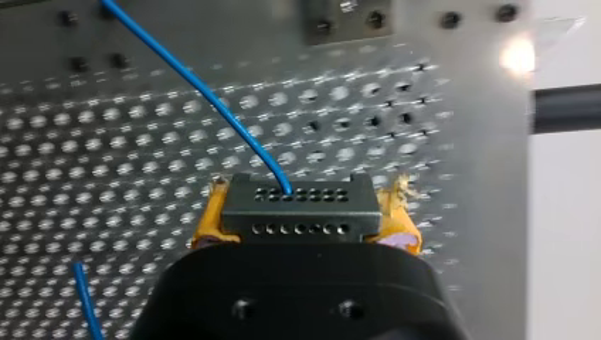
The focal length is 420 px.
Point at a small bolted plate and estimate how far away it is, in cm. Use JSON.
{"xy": [347, 17], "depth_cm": 25.4}
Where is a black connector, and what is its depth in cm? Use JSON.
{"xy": [298, 220], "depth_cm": 11.6}
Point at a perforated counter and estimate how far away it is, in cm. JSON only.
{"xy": [107, 176], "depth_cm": 31.6}
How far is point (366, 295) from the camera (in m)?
0.076
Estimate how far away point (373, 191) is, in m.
0.124
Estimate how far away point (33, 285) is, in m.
0.358
